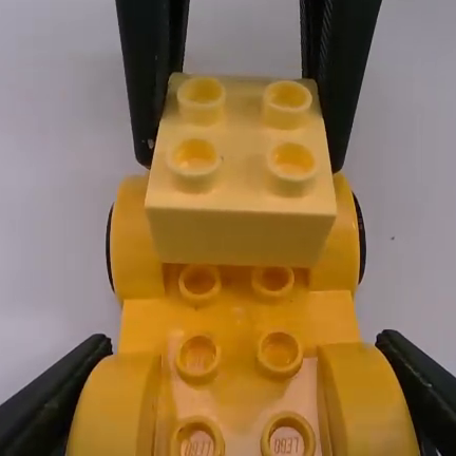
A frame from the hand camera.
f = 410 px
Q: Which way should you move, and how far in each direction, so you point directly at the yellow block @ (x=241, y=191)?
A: Left 0.1 cm, up 4.4 cm.
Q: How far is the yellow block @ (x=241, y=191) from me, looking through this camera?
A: Approximately 7.1 cm.
